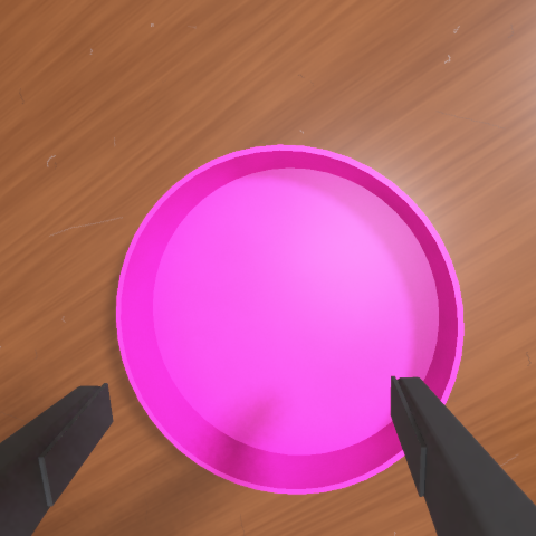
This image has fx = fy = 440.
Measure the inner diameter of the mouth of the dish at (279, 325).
5.2 inches.
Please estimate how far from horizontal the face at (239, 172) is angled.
76°.
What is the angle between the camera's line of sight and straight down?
14°.
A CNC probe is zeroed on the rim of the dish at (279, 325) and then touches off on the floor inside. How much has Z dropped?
0.8 inches.
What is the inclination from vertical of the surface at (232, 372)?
90°.
